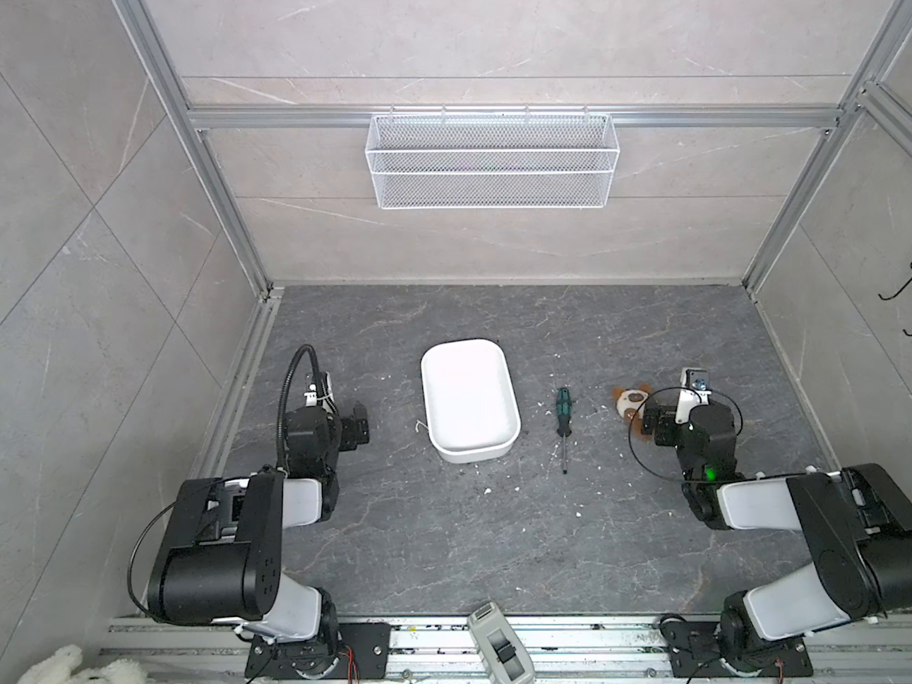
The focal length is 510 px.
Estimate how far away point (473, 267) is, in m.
1.235
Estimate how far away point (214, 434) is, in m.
1.035
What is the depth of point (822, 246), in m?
1.047
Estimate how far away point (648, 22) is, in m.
0.822
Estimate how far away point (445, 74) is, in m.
0.888
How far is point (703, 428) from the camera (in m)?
0.722
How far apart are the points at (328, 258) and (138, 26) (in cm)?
53.7
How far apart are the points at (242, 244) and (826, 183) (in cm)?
122.7
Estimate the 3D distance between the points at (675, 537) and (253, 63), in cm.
107.3
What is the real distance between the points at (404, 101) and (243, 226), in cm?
47.0
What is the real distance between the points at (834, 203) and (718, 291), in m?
0.304
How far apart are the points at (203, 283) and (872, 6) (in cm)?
126.2
